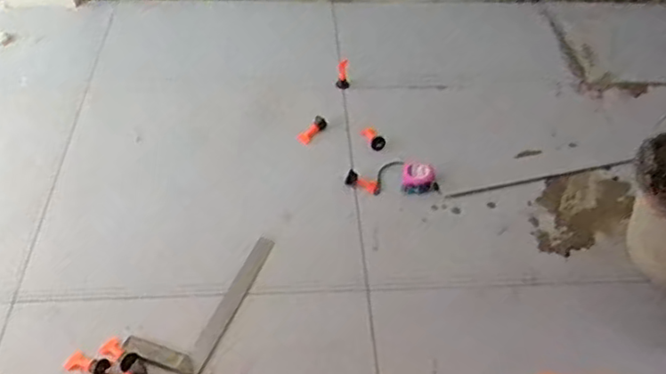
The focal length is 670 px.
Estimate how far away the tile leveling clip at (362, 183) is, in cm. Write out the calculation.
Opposite edges: (346, 176), (380, 190)
Physical size ≈ 7.9 cm
Size in pixels = sqrt((380 - 346)^2 + (190 - 176)^2) = 37 px
Depth = focal length * physical size / size in pixels = 670 * 7.9 / 37 = 143.1 cm
